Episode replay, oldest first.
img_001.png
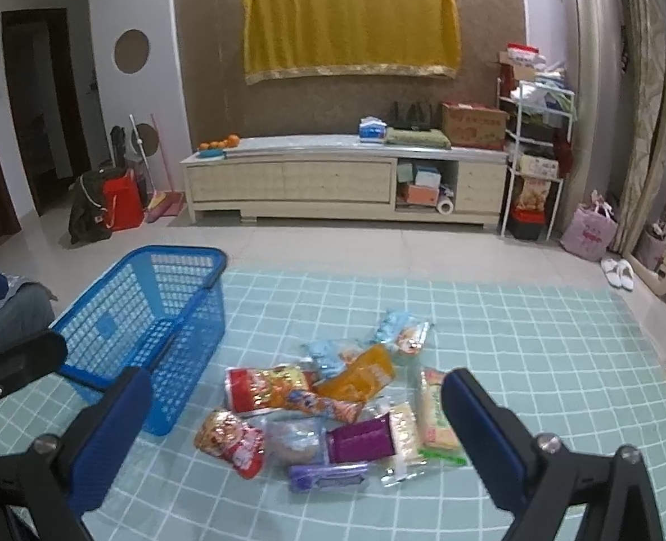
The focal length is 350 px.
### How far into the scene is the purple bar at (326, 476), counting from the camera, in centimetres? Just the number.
28.3

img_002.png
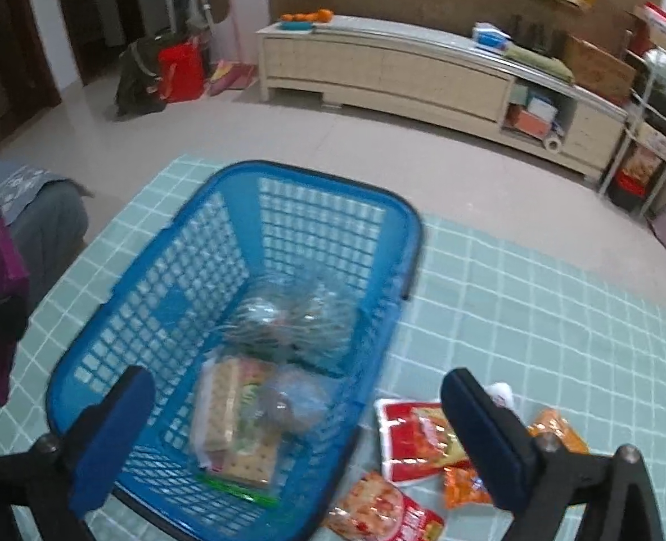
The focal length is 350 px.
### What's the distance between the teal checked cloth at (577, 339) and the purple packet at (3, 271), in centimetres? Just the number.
48.1

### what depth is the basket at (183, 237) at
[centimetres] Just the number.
24.5

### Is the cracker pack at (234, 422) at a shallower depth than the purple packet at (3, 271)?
No.

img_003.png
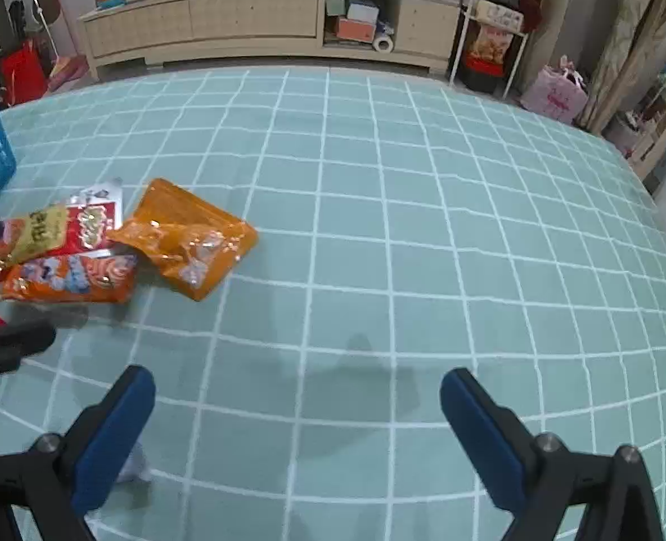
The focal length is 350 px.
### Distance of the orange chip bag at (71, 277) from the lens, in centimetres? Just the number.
14.9

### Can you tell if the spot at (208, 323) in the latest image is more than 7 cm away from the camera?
Yes.

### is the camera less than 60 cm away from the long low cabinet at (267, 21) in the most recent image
No.

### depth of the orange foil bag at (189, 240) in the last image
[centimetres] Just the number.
18.6

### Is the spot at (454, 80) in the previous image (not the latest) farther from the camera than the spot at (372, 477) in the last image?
Yes.

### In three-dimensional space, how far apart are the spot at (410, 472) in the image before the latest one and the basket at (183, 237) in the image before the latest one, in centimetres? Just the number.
25.7

